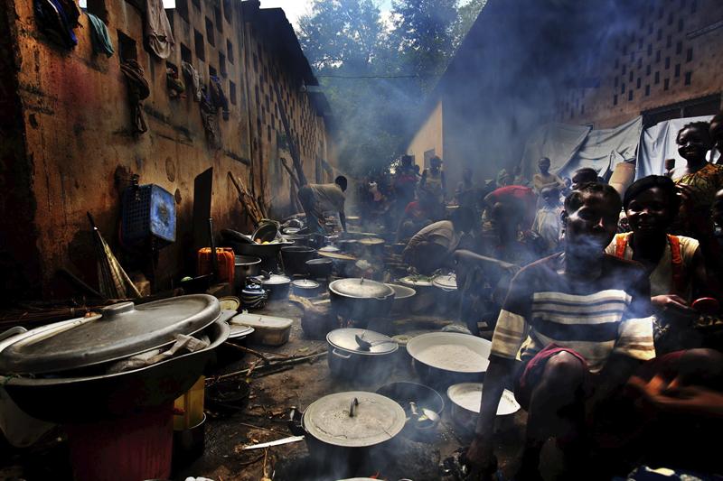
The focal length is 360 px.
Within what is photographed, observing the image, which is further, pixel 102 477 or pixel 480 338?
pixel 480 338

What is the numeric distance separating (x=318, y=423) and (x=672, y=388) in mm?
2148

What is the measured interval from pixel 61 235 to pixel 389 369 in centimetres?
354

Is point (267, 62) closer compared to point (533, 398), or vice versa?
point (533, 398)

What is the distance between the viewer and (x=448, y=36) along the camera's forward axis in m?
35.1

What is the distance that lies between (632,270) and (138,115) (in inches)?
214

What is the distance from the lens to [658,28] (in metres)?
7.54

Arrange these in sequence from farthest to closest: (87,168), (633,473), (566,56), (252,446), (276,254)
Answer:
(566,56)
(276,254)
(87,168)
(252,446)
(633,473)

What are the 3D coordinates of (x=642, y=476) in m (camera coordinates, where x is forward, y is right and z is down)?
(1.75, 1.35, 1.14)

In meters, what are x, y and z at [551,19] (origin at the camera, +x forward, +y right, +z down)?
(9.74, 5.10, -5.93)

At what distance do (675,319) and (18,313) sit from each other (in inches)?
186

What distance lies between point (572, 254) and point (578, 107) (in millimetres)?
10478

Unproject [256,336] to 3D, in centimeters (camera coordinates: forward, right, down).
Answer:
(463, -134, 122)

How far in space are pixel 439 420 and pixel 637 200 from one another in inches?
91.9

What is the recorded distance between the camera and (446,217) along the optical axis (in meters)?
10.2

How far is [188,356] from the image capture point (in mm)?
1852

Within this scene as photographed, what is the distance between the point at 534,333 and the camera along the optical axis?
2.44 m

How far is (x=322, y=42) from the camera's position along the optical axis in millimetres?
36938

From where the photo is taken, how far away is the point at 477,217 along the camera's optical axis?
22.2 feet

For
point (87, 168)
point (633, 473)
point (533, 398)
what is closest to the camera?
point (633, 473)

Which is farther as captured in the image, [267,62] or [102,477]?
[267,62]

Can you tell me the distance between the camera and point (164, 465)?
2145mm

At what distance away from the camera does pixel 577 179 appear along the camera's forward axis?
532cm
